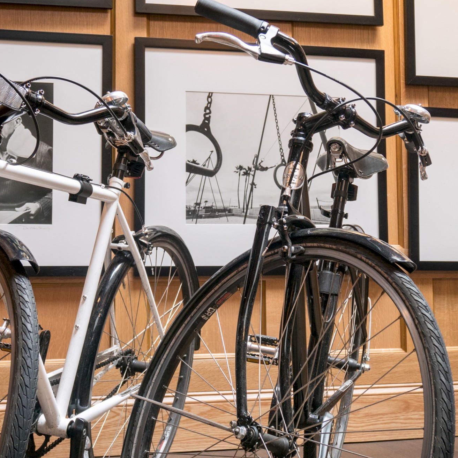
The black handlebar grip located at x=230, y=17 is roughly 0.03 m across.
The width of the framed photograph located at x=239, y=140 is 0.66 m.
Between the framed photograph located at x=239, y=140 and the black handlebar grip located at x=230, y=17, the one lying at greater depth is the framed photograph.
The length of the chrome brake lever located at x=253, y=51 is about 0.16 m.
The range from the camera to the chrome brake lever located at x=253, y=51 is 1.32 m.
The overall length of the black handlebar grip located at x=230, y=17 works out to 0.13 m.
